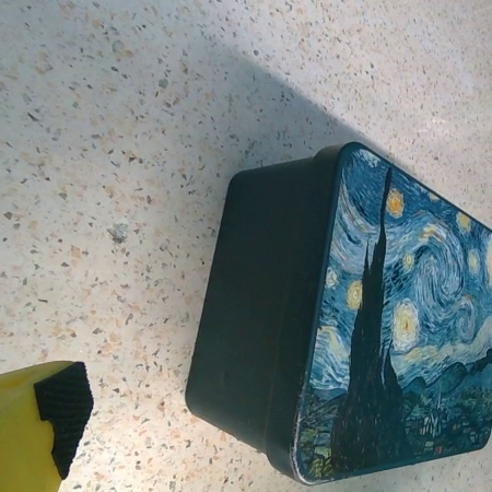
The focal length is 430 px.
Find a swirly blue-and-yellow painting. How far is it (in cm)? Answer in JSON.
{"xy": [400, 385], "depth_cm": 18.7}
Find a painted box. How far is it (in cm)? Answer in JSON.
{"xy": [347, 352], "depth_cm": 16.2}
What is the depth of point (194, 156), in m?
0.204
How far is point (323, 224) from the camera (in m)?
0.159
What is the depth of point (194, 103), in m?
0.205
